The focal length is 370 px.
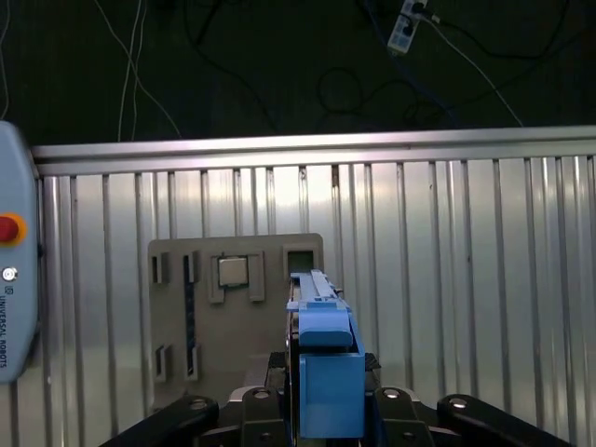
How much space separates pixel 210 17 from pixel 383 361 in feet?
4.250

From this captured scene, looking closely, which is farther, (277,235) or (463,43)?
(463,43)

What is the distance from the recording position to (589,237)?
45.5 centimetres

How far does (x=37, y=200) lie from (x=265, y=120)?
36.96 inches

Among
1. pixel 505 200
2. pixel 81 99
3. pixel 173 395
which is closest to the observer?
pixel 173 395

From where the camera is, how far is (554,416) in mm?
450

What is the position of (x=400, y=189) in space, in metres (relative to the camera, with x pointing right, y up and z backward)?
(0.130, 0.047, -0.458)

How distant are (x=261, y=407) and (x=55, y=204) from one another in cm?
45.3

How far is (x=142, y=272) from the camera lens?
1.471 ft

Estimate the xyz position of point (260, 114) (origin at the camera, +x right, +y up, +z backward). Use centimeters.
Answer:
(-12.3, 39.5, -128.6)

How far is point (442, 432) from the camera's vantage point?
0.106 metres

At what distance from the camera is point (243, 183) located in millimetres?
452

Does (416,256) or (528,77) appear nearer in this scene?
(416,256)

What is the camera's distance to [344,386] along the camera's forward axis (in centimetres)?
11.8

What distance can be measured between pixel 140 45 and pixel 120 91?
0.178 meters

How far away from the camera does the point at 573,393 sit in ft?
1.482

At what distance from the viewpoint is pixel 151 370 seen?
44.5 centimetres

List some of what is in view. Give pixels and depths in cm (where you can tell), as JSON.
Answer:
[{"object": "disk", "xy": [325, 364], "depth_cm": 11.8}, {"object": "red button", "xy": [6, 228]}, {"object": "small chip", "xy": [234, 272], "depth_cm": 43.0}, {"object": "grey fixture plate", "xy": [237, 308], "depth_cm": 43.7}]
